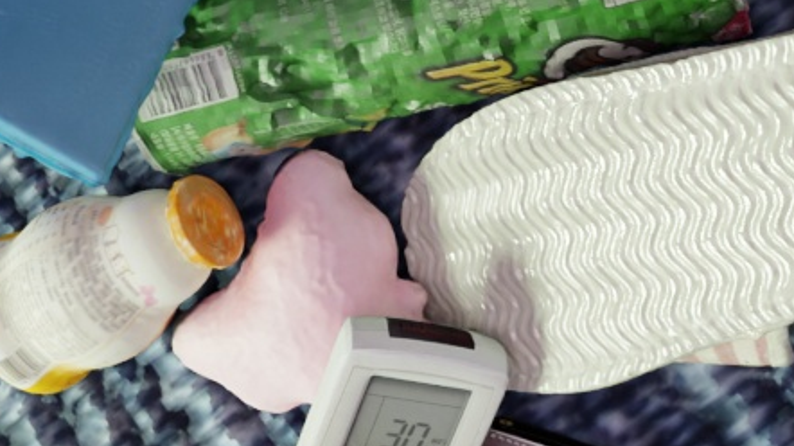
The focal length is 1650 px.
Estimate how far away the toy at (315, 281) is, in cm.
60.8
